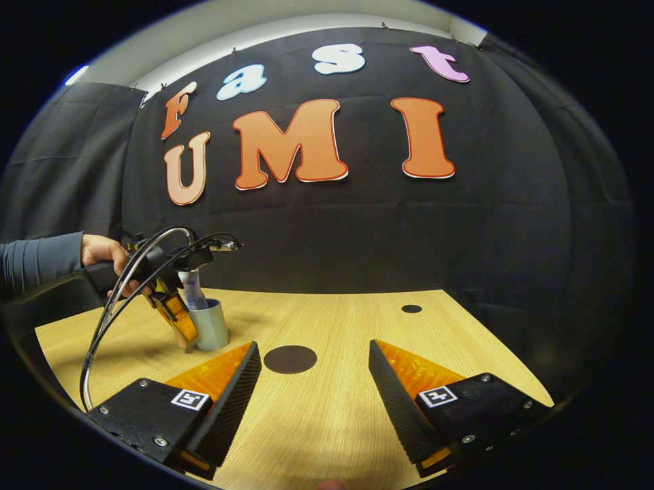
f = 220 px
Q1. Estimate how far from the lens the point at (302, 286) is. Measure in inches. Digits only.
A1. 29.2

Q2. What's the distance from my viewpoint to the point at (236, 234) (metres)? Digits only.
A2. 0.742

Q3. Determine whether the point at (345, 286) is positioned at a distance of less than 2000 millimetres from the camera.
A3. yes

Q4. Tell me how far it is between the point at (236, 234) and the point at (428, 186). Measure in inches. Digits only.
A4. 26.3

